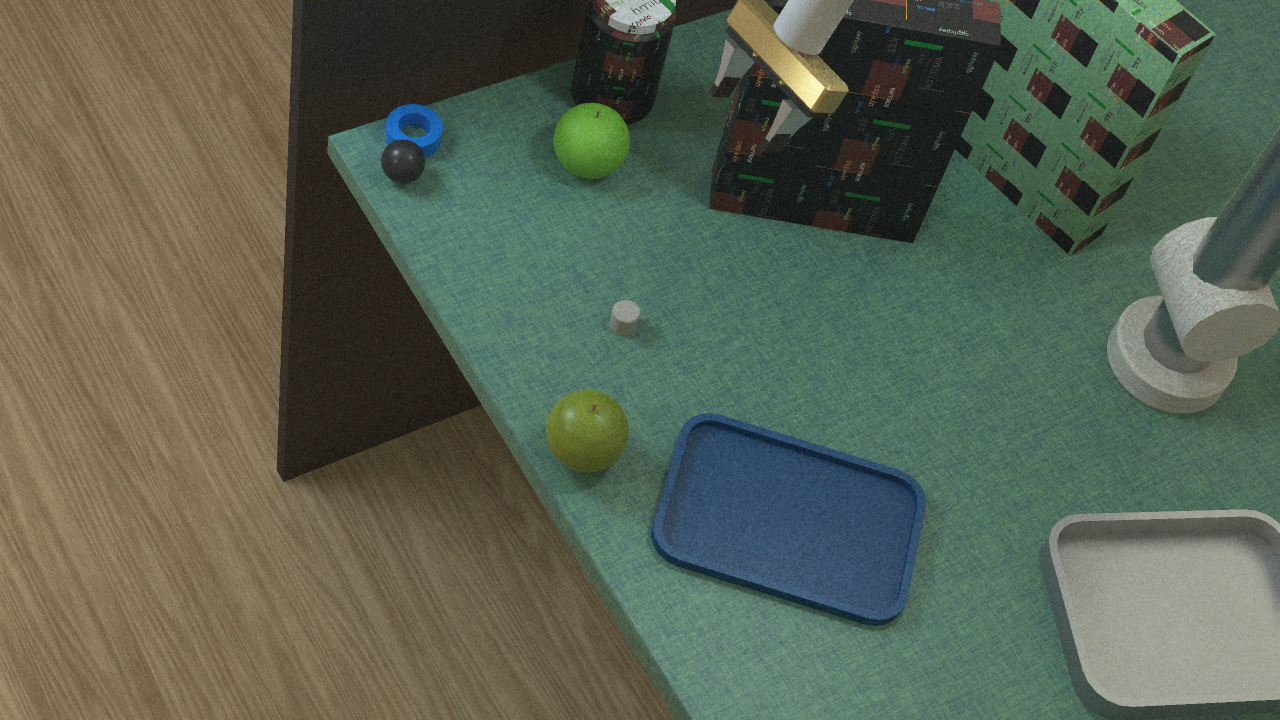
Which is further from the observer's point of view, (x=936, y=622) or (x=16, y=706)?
(x=16, y=706)

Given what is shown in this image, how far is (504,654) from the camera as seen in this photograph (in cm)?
247.8

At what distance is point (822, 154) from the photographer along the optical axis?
1916 millimetres

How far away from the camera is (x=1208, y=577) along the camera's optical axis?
72.31 inches

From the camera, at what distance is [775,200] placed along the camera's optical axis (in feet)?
6.48

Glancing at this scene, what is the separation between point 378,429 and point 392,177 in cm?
72.0

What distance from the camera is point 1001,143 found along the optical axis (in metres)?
2.04

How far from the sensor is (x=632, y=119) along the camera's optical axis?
2.03m

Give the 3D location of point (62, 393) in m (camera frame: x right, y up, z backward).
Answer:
(-0.746, -0.043, -2.586)

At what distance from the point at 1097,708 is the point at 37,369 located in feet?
4.89

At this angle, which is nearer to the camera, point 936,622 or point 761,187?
point 936,622

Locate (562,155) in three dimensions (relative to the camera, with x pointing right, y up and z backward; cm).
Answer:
(-7.6, 20.0, -195.6)

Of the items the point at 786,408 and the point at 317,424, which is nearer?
the point at 786,408

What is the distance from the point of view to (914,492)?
1.83 m

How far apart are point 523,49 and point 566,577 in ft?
2.47

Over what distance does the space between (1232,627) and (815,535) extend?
1.273 feet

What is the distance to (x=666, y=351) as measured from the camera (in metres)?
1.89
